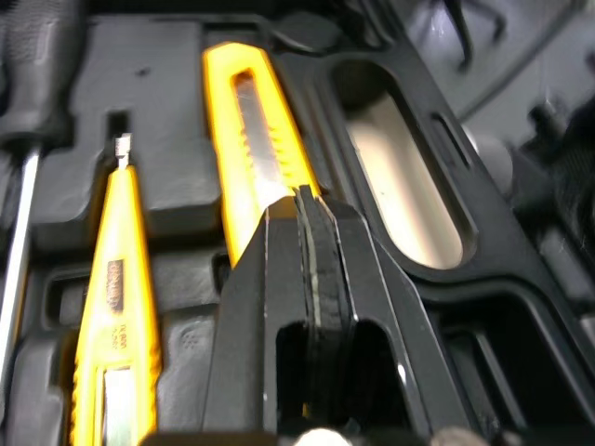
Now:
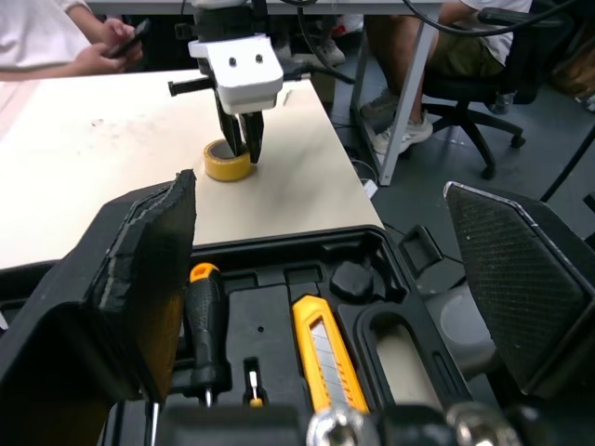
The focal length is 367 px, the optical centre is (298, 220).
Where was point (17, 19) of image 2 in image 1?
out of view
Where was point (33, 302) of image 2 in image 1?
on the gripper
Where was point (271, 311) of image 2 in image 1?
[165, 54]
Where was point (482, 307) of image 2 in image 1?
on the gripper
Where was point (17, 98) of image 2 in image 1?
out of view
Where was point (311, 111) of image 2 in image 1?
out of view
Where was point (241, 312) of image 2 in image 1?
[112, 52]
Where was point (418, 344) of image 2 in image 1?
[407, 106]
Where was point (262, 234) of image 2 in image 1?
out of view
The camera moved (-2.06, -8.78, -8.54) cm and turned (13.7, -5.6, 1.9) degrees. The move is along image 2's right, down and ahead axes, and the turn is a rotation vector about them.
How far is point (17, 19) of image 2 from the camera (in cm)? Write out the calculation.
Match in image 1: out of view, so can't triangulate
Depth by eye ≈ 71.5 cm
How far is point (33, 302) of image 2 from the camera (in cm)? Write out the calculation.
Match in image 1: it moves with the camera, so can't triangulate
Depth by eye ≈ 5.5 cm
